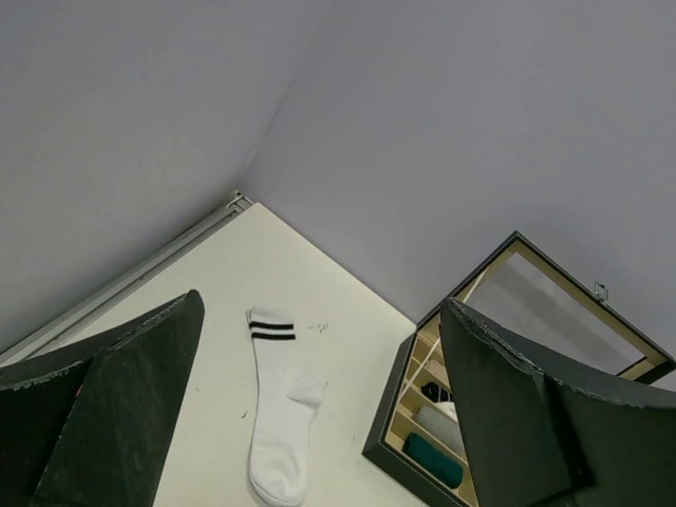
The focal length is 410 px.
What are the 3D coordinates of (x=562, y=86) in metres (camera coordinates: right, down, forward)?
(0.319, -0.240, 0.577)

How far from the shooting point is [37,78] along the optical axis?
0.277 m

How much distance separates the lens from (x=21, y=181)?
1.067 ft

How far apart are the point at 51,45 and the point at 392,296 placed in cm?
68.3

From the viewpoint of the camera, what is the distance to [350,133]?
71.7 centimetres

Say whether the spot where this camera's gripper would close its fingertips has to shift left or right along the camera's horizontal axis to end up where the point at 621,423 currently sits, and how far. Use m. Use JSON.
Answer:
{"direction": "right", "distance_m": 0.044}

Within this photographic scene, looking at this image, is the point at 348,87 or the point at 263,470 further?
the point at 348,87

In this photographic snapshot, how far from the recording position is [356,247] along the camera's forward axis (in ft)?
2.686

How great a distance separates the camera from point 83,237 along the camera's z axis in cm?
45.9

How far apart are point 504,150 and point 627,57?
18.7 centimetres

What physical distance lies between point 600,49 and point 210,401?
27.02 inches

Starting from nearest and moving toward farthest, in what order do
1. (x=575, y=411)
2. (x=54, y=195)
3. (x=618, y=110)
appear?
(x=575, y=411) < (x=54, y=195) < (x=618, y=110)

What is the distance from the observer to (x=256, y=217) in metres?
0.806

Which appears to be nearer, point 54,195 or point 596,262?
point 54,195

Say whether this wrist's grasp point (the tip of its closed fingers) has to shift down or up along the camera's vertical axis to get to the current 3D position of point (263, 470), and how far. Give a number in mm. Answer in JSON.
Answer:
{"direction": "down", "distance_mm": 238}

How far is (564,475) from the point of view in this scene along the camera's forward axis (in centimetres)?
6.8

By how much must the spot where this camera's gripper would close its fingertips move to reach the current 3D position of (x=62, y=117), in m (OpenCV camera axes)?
(-0.207, -0.125, 0.169)

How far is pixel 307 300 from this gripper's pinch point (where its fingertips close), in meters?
0.585

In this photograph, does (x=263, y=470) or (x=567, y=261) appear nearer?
(x=263, y=470)

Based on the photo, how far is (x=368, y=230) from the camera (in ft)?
2.601

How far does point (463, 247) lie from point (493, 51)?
319 mm

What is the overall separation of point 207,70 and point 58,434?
17.95 inches

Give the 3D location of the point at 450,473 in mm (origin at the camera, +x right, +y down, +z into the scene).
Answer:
(163, 310, 585)

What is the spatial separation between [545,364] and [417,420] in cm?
59.1

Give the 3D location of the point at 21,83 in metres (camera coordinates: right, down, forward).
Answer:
(-0.207, -0.113, 0.269)

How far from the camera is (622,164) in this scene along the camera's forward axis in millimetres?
596

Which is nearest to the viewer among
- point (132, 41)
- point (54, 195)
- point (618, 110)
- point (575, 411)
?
point (575, 411)
